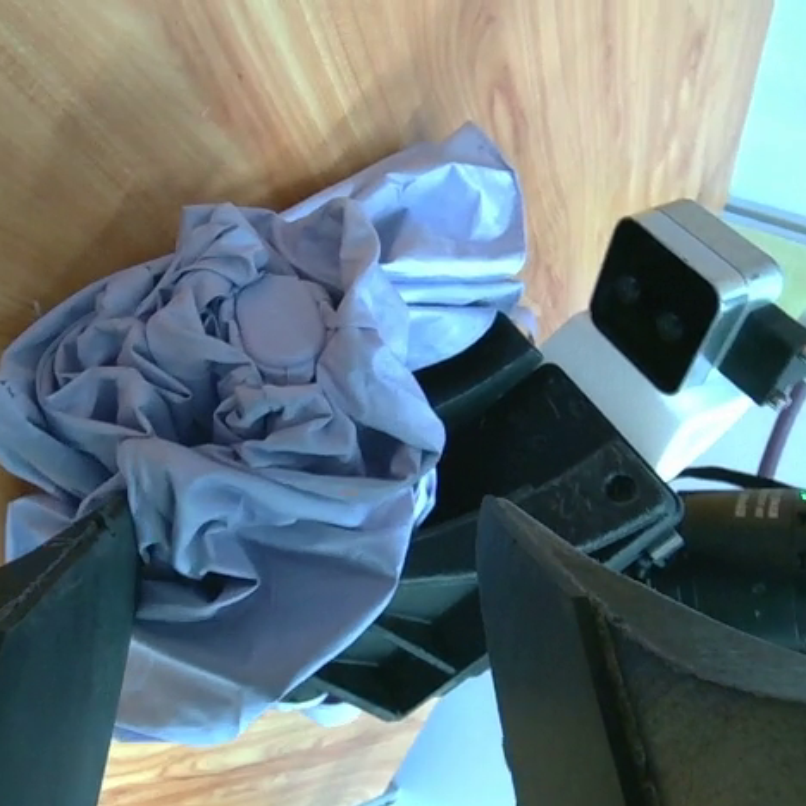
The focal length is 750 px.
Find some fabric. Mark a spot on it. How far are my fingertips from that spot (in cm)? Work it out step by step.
Where the fingertips would meet: at (309, 507), depth ≈ 14.9 cm
Fabric: at (209, 388), depth ≈ 15.0 cm
Forward = object depth - fingertip depth = 15.0 - 14.9 = 0.1 cm
Right of the fingertips ≈ -2.0 cm
Down from the fingertips ≈ -2.4 cm
Total distance = sqrt(forward^2 + right^2 + down^2) = sqrt(0.1^2 + (-2.0)^2 + (-2.4)^2) = 3.1 cm
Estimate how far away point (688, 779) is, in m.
0.066
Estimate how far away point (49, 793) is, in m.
0.094
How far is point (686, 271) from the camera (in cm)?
19.7
